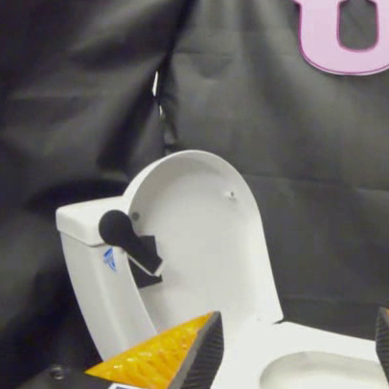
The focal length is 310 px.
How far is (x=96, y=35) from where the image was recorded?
1.966 ft

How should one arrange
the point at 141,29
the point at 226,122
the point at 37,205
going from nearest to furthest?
the point at 37,205
the point at 141,29
the point at 226,122

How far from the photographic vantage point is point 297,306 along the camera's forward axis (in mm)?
817

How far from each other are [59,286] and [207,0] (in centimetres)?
91.2

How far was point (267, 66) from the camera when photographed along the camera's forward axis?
0.74 meters

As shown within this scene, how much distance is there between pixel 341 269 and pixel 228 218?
390 mm

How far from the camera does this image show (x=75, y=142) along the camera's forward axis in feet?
1.98

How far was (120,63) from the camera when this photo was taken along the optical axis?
676 mm

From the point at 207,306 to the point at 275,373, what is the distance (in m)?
0.20

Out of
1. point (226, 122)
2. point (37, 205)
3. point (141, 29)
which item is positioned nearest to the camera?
point (37, 205)

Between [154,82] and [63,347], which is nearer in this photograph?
[63,347]

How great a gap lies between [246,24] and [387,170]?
1.966 feet

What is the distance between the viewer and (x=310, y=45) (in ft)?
2.21

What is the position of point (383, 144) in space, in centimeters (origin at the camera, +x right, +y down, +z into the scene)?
(43.7, -14.0, 63.5)

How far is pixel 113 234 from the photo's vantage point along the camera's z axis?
0.34 meters

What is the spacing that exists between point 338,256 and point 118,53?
0.80m

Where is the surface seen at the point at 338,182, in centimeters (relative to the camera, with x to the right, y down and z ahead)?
(34.8, -3.5, 70.6)

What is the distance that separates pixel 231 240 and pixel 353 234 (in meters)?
0.34

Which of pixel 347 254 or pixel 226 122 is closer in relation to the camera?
pixel 347 254

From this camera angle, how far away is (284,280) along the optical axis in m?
0.82

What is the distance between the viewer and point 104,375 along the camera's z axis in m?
0.09

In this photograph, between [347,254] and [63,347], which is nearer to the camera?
[63,347]

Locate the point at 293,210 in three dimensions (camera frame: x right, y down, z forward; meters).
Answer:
(0.252, 0.047, 0.775)
